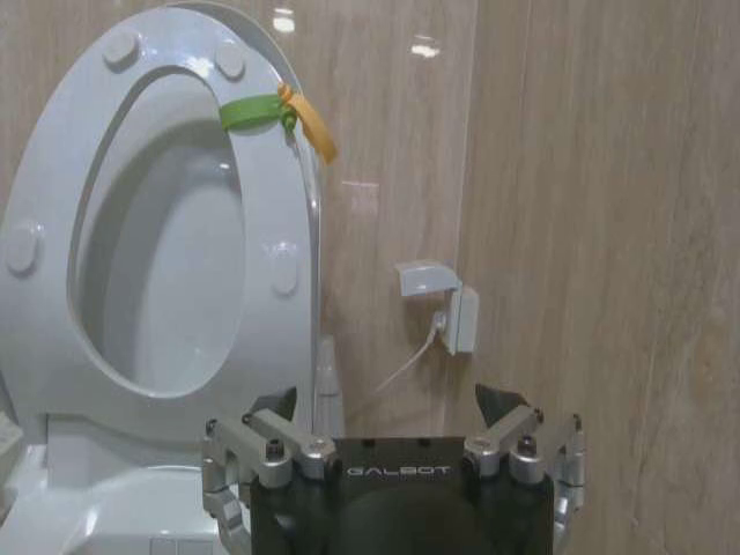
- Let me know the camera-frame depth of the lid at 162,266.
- 529 mm
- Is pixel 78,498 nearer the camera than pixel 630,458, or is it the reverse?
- pixel 630,458
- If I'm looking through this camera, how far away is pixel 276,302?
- 426 mm
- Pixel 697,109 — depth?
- 322 mm
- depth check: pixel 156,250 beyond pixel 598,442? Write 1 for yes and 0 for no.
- 1
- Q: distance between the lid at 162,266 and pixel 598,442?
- 585 mm
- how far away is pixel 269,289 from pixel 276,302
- 13 mm
